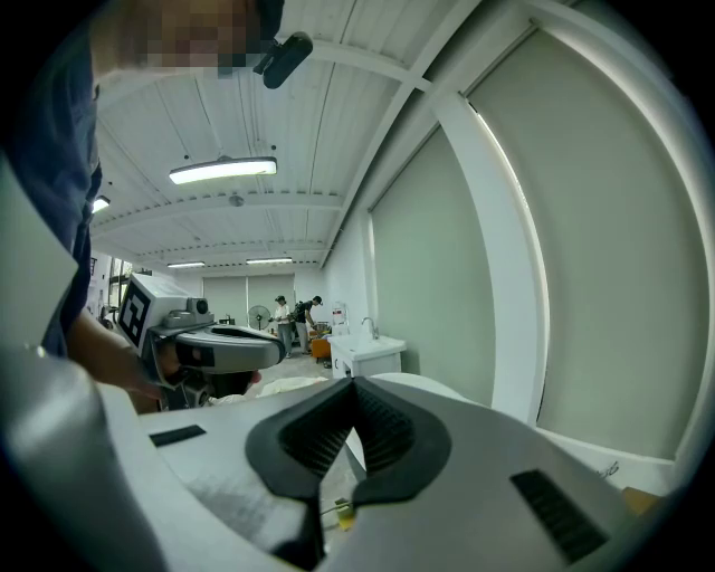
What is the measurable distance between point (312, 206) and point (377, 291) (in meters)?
1.541

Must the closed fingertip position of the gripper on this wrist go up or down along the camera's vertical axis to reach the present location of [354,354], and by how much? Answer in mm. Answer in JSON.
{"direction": "down", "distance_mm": 429}

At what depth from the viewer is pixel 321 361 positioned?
3.440 meters

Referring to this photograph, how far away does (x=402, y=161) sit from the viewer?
1.435 m

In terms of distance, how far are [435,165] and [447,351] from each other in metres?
1.432

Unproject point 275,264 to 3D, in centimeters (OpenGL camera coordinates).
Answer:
(-219.5, 71.4, -414.6)

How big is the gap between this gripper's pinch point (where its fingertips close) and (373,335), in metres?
1.796

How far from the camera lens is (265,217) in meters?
2.642

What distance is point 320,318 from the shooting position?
457.8 cm

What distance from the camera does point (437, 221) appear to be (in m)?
1.162

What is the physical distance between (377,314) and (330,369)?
5.413 ft

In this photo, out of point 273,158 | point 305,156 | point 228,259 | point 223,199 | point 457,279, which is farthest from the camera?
point 228,259

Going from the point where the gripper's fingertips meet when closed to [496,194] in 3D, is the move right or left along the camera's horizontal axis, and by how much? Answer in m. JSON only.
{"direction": "right", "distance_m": 0.664}

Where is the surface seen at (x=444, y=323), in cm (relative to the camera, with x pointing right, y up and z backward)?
(61.4, -23.2, -114.0)

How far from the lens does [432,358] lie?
123.3cm

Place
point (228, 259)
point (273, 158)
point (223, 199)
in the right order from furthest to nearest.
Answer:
1. point (228, 259)
2. point (223, 199)
3. point (273, 158)

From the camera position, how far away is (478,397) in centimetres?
81.8

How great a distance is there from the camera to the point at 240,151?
1.280 meters

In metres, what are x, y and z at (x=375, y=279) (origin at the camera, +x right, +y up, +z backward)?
(0.217, 0.149, -2.181)

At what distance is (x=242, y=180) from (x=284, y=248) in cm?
216.6

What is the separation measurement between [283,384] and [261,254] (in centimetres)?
331.3

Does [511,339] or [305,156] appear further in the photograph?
[305,156]

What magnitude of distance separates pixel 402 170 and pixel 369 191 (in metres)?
0.535

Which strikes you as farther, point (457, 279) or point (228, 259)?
point (228, 259)

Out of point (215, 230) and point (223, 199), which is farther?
point (215, 230)

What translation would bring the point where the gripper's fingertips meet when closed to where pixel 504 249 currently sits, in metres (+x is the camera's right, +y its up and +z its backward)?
(0.666, 0.243, -0.513)

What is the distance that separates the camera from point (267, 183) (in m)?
1.880
